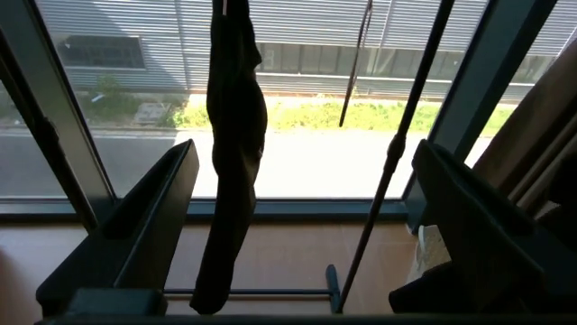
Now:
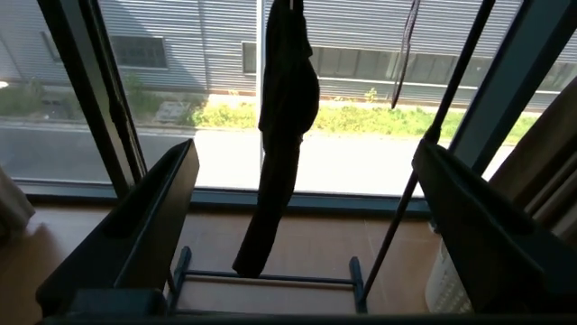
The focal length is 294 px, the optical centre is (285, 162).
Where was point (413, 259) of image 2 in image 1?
[390, 262]
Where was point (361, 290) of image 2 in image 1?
[337, 299]
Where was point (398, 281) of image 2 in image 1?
[375, 287]
